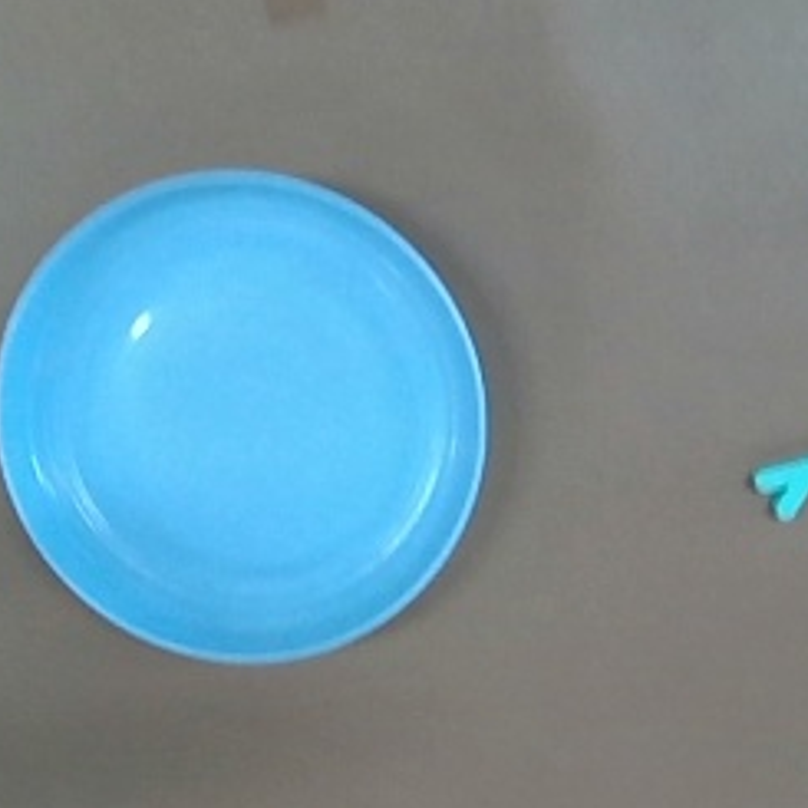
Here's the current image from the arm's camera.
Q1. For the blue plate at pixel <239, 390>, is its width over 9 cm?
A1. yep

